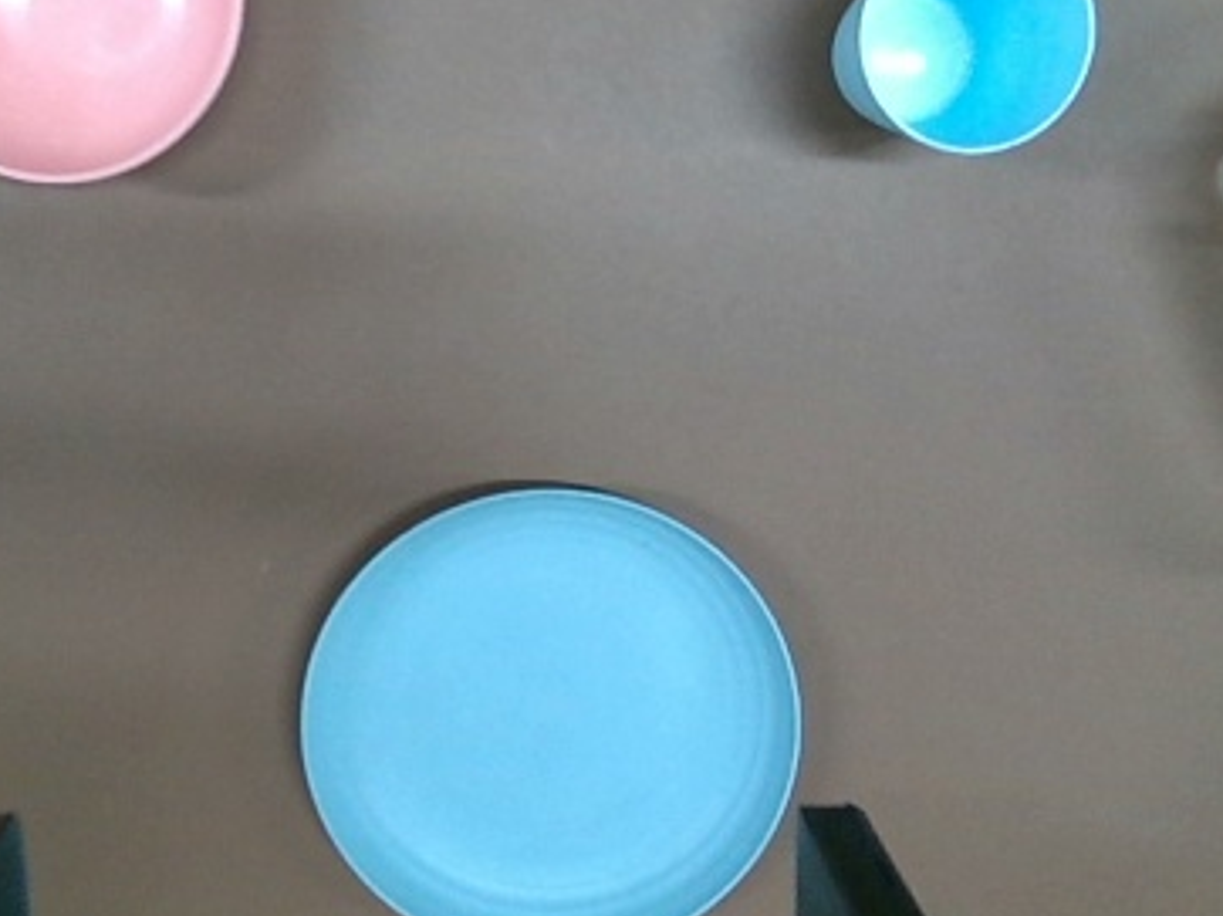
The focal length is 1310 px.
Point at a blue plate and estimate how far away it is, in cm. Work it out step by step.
Pixel: (548, 731)
Edge pixels: (302, 725), (799, 725)
Span in the image = 799 − 302 = 497 px
Real span ≈ 20.2 cm
Distance = focal length × real span ÷ span in the image = 1310 × 20.2 ÷ 497 = 53.2 cm
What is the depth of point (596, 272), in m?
0.515
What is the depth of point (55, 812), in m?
0.550
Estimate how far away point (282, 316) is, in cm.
51.9
